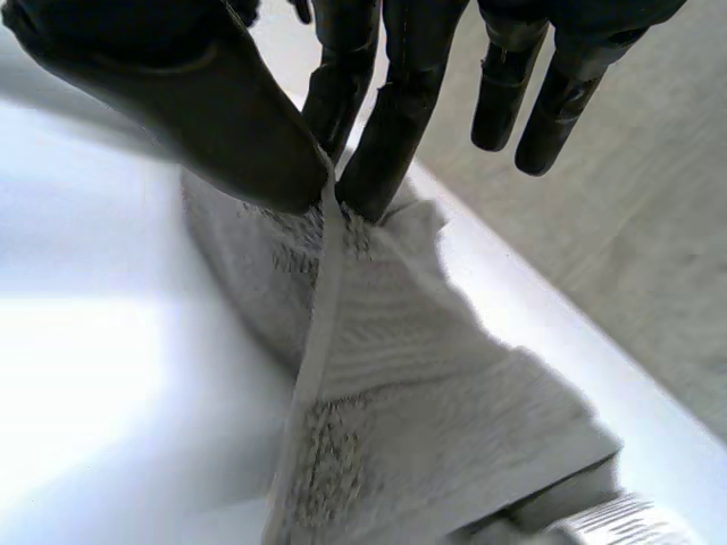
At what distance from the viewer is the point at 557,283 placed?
710mm

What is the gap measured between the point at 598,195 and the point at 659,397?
0.296 metres

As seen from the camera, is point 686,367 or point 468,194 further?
point 468,194

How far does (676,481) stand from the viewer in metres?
0.460

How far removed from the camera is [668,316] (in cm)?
60.0

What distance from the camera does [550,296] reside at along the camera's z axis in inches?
26.67

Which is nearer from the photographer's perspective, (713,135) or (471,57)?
(713,135)

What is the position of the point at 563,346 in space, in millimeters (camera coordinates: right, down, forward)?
(264, 101, 576)

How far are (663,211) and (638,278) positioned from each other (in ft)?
0.319

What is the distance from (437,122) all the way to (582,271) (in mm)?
409

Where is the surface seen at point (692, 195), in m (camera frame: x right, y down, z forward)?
(0.442, -0.097, 0.588)

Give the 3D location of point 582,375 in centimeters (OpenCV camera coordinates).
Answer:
(27.2, 13.0, 54.5)

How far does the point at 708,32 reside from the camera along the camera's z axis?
0.584m

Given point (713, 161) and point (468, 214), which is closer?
point (713, 161)

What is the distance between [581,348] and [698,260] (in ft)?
0.619

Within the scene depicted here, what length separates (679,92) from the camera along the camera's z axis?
60.3cm

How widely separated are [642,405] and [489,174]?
44.5 centimetres

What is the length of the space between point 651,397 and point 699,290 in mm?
154

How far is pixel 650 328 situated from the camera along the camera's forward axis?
61.5cm

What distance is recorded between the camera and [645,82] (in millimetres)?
633

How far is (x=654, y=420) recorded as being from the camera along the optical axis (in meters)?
0.530
